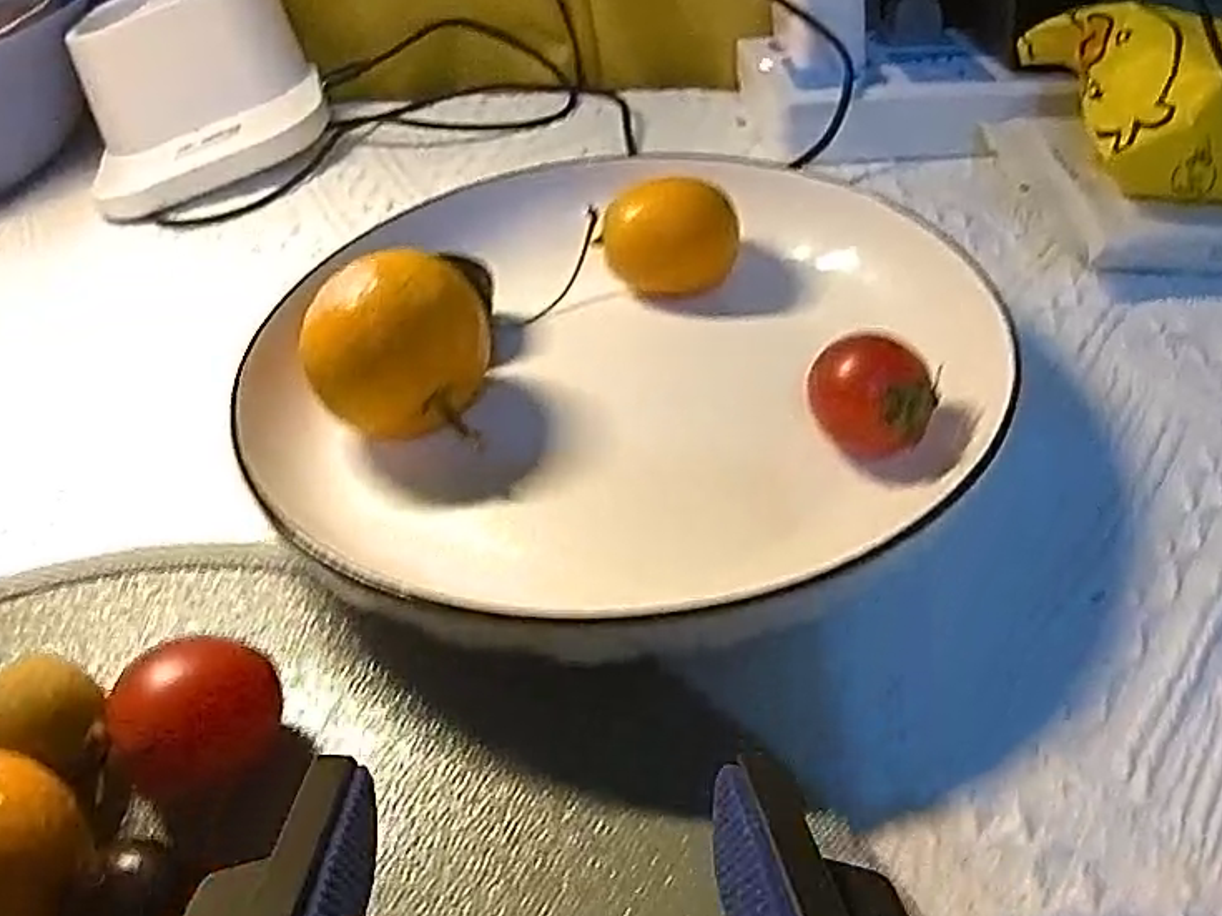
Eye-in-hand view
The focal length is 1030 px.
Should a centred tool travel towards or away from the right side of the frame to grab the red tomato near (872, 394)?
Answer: towards
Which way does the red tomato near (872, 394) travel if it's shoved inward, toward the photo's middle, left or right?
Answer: left
